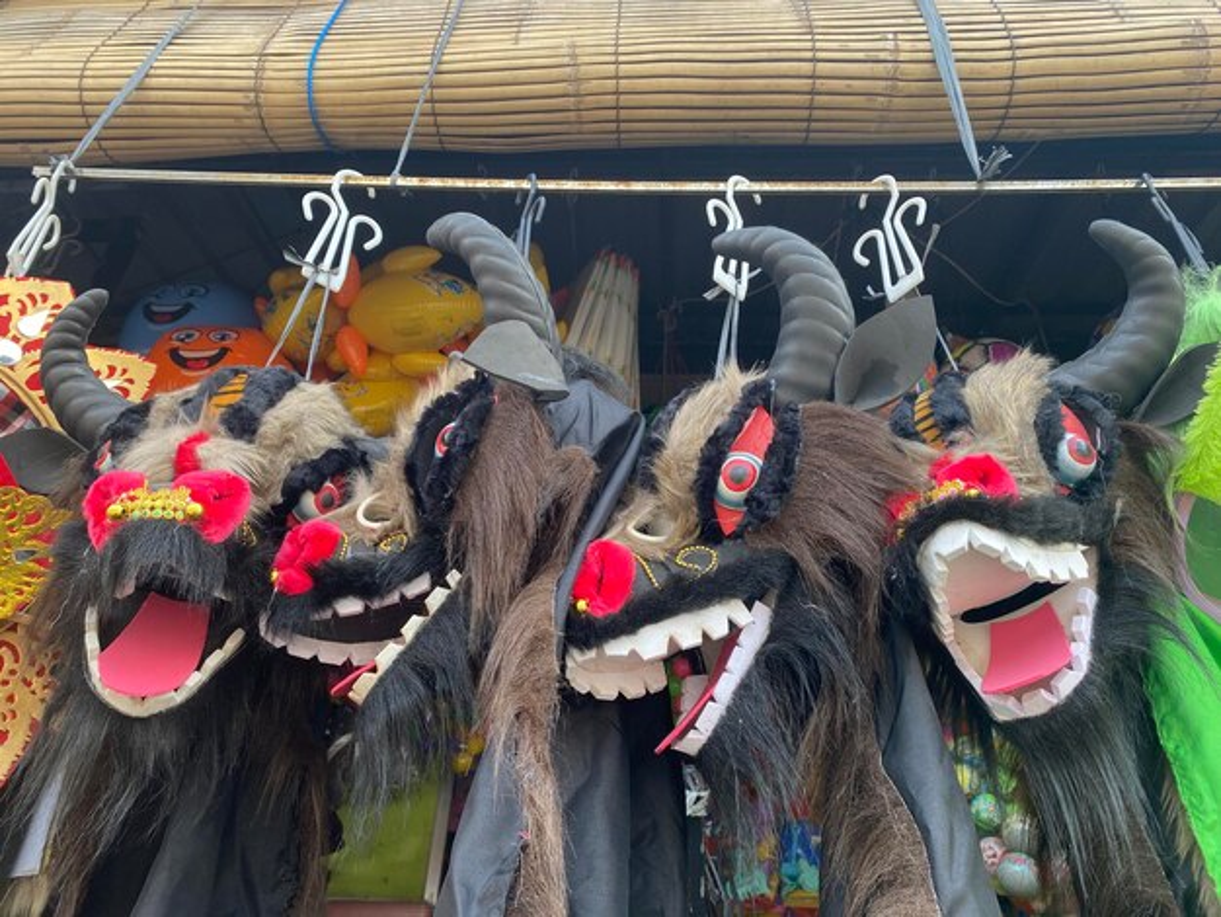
between the smiley face balloon at [207, 354] and the barong mask at [433, 525] which is further from camera
The smiley face balloon
